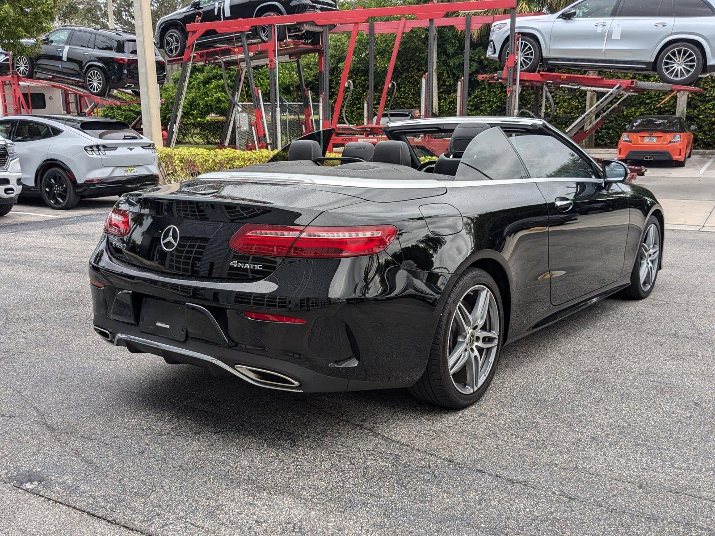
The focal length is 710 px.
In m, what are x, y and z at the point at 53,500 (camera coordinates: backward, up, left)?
(-2.63, -0.87, 1.14)

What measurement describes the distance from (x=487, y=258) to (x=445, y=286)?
42cm

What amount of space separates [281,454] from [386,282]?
0.87m

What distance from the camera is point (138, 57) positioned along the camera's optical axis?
579 inches

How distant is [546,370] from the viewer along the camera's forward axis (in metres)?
4.06

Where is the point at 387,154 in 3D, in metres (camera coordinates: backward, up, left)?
(-4.23, 0.68, -0.18)

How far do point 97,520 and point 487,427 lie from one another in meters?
1.72

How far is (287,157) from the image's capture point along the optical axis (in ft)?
15.3

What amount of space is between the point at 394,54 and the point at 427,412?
1225 centimetres

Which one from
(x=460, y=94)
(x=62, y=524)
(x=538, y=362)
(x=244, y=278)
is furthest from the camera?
(x=460, y=94)

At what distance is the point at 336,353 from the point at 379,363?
0.22 metres

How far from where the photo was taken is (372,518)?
8.26 ft

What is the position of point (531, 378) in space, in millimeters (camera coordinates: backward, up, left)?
(-3943, -615, -972)

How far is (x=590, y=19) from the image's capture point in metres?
15.0

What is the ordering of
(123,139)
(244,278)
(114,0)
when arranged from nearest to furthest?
(244,278), (123,139), (114,0)

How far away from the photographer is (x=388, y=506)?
260 cm

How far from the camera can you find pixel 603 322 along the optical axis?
16.5 feet

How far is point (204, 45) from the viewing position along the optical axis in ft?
57.2

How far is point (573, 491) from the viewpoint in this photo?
2693mm

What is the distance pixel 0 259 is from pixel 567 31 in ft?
40.4

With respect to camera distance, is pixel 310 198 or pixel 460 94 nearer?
pixel 310 198

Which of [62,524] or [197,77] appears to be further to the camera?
[197,77]
